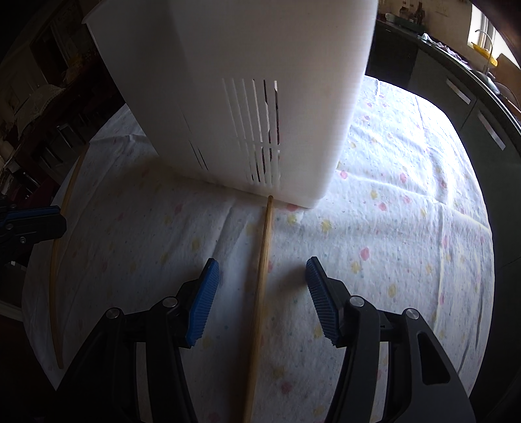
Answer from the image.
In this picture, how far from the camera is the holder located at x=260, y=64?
59 millimeters
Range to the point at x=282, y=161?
106 millimeters
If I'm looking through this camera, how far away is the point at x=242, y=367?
97 millimeters
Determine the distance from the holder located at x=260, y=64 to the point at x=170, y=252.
132 millimeters
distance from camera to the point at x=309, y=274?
114 millimeters
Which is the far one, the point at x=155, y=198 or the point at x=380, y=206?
The point at x=155, y=198
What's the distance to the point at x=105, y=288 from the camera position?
125 millimeters
